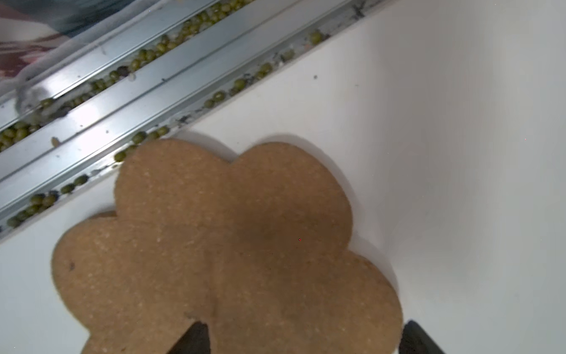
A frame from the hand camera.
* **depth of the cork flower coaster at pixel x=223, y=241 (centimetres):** 10
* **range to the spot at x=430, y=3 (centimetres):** 10
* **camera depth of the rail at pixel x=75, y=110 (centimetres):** 15
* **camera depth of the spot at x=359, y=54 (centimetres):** 10
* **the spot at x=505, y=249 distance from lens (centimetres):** 11
